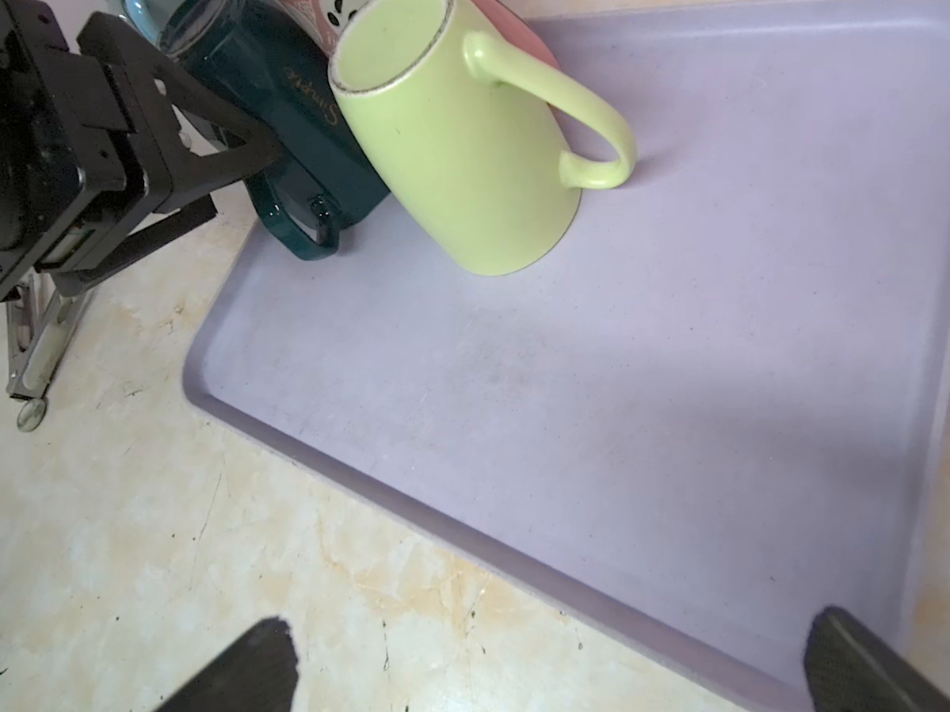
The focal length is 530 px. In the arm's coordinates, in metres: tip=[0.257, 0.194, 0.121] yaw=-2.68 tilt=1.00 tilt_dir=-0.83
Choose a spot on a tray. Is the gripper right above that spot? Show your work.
Tray: pixel (652, 417)
Spot straight below the gripper: (671, 646)
Error right in the picture ~ -0.002 m
Error up in the picture ~ 0.078 m
Picture right, in the arm's axes = (cos(yaw), sin(yaw)) = (cos(-2.68), sin(-2.68)) = (-0.895, -0.445)
Picture up, in the arm's axes = (-sin(yaw), cos(yaw)) = (0.445, -0.895)
Move = error right * picture right + error up * picture up = -0.002 * (-0.895, -0.445) + 0.078 * (0.445, -0.895) = (0.036, -0.069) m
New position = tip + move = (0.257, 0.194) + (0.036, -0.069) = (0.293, 0.125) m
Length of the move = sqrt(0.036**2 + (-0.069)**2) = 0.078 m
Lined up (within 0.02 m)? 0.078 >= 0.02, so no
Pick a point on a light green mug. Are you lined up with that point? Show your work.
Light green mug: pixel (440, 94)
Spot straight below the gripper: (671, 646)
Error right in the picture ~ -0.049 m
Error up in the picture ~ 0.165 m
Picture right, in the arm's axes = (cos(yaw), sin(yaw)) = (cos(-2.68), sin(-2.68)) = (-0.895, -0.445)
Picture up, in the arm's axes = (-sin(yaw), cos(yaw)) = (0.445, -0.895)
Move = error right * picture right + error up * picture up = -0.049 * (-0.895, -0.445) + 0.165 * (0.445, -0.895) = (0.117, -0.126) m
New position = tip + move = (0.257, 0.194) + (0.117, -0.126) = (0.374, 0.068) m
Length of the move = sqrt(0.117**2 + (-0.126)**2) = 0.172 m
Lined up (within 0.02 m)? 0.172 >= 0.02, so no
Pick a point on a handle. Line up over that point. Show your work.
Handle: pixel (499, 65)
Spot straight below the gripper: (671, 646)
Error right in the picture ~ -0.028 m
Error up in the picture ~ 0.173 m
Picture right, in the arm's axes = (cos(yaw), sin(yaw)) = (cos(-2.68), sin(-2.68)) = (-0.895, -0.445)
Picture up, in the arm's axes = (-sin(yaw), cos(yaw)) = (0.445, -0.895)
Move = error right * picture right + error up * picture up = -0.028 * (-0.895, -0.445) + 0.173 * (0.445, -0.895) = (0.102, -0.142) m
New position = tip + move = (0.257, 0.194) + (0.102, -0.142) = (0.359, 0.052) m
Length of the move = sqrt(0.102**2 + (-0.142)**2) = 0.175 m
Lined up before the move (within 0.02 m)? 0.175 >= 0.02, so no
